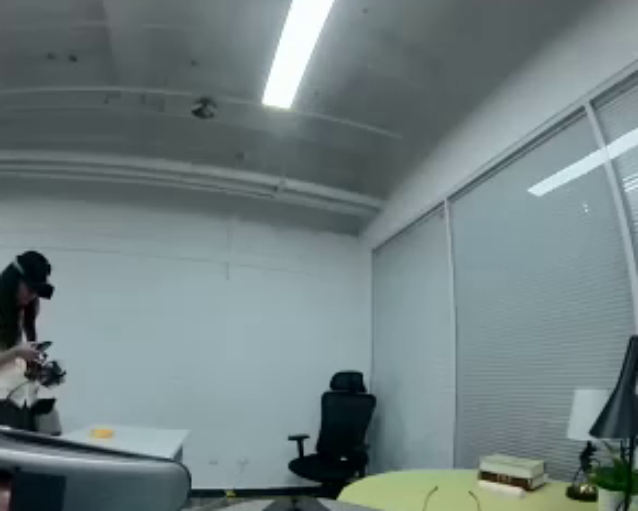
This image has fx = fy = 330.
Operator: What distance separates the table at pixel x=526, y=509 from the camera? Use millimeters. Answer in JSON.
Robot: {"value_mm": 744}
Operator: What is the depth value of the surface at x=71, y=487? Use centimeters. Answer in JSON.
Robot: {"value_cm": 7.9}
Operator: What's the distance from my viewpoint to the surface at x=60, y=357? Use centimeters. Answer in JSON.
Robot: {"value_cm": 230.5}
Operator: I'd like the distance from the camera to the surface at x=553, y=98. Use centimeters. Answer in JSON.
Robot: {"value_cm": 157.6}
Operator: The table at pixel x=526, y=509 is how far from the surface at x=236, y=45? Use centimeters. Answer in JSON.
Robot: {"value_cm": 343.6}
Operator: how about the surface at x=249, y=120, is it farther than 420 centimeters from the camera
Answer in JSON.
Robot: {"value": false}
